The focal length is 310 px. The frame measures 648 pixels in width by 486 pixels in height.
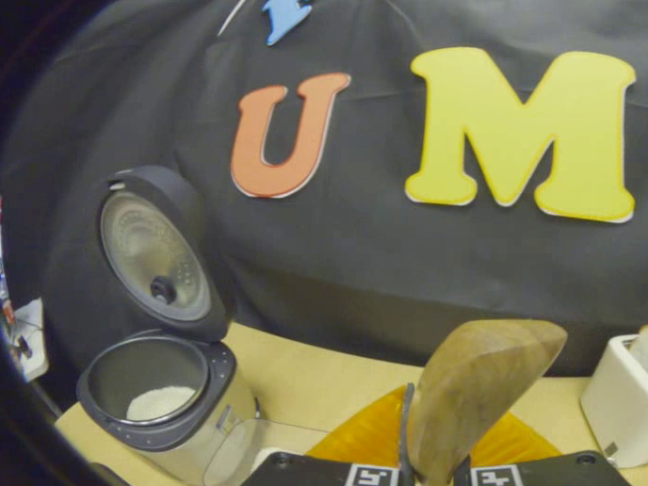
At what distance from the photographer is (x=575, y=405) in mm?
310

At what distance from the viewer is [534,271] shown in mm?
377

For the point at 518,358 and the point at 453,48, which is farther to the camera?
the point at 453,48

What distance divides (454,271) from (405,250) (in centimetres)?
9.0

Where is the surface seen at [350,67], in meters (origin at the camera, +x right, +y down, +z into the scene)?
(0.018, -0.366, 0.492)

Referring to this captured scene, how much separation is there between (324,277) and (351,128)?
309 mm

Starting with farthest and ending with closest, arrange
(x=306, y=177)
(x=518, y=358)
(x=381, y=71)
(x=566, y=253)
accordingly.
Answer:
(x=306, y=177)
(x=381, y=71)
(x=566, y=253)
(x=518, y=358)

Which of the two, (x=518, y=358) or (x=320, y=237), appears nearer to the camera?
(x=518, y=358)

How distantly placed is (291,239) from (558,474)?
58.6 cm

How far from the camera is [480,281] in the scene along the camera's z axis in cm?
43.0

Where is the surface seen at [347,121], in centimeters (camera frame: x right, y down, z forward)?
(2.6, -24.3, 51.2)

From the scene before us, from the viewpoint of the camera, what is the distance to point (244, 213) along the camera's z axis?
0.66 metres

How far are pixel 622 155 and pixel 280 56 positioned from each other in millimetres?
674

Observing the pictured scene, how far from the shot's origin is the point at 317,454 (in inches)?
3.12

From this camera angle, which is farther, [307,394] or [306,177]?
[306,177]

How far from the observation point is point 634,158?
0.25 metres

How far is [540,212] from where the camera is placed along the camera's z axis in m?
0.36

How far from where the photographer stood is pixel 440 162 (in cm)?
43.9

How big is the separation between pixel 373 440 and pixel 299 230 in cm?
52.6

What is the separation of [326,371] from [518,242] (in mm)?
422

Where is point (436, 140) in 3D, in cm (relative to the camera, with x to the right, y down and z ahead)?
(16.2, -18.4, 43.6)

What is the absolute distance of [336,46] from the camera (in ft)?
1.64

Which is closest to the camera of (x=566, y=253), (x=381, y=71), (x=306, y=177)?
(x=566, y=253)
